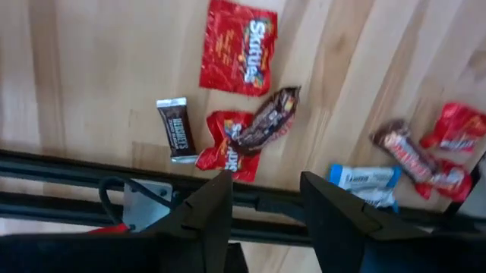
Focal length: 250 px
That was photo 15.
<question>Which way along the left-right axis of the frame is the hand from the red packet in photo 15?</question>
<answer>Left.</answer>
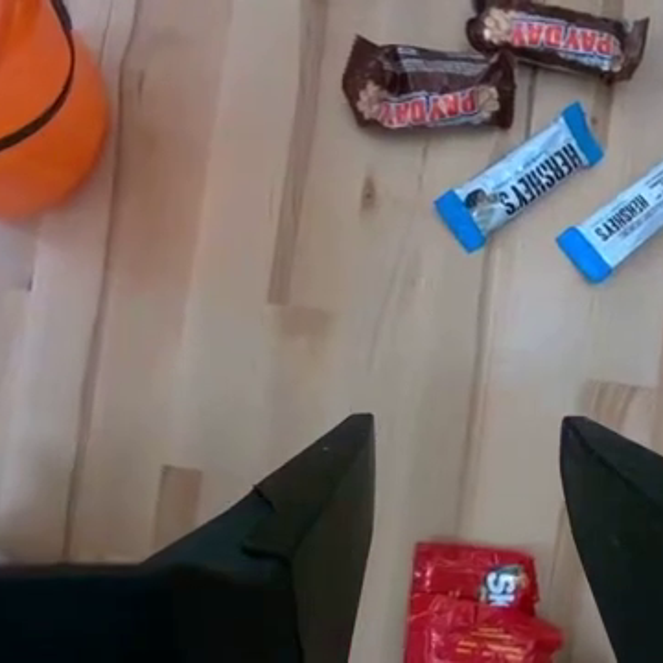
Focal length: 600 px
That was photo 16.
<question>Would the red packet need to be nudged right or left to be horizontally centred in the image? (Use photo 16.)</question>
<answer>Left.</answer>
